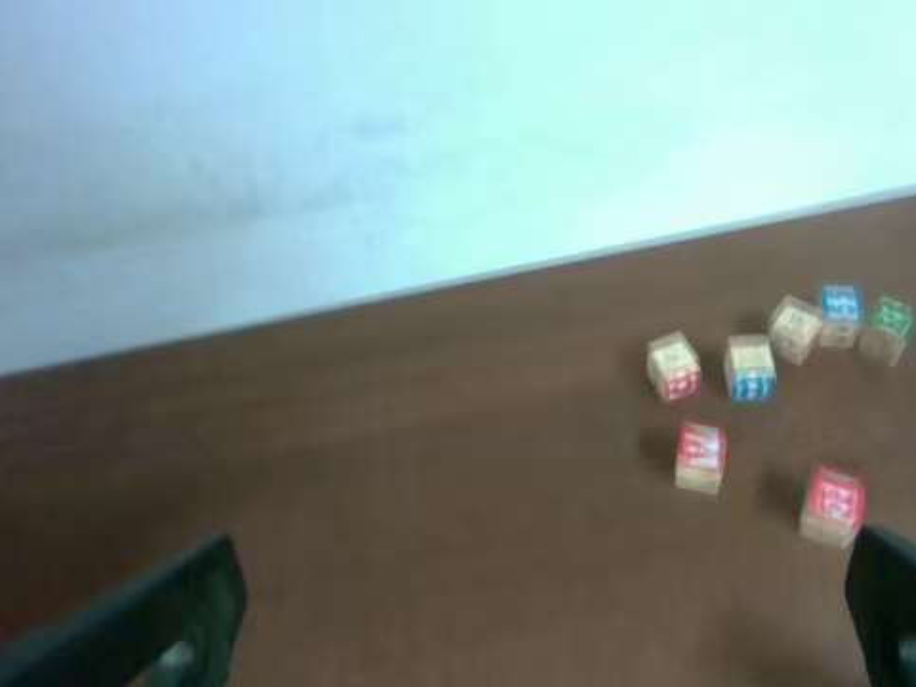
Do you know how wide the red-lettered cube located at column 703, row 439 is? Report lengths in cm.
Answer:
3.2 cm
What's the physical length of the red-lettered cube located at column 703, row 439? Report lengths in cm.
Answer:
About 4.5 cm, I think.
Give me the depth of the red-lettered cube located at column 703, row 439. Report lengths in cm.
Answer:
The depth is 42.8 cm.
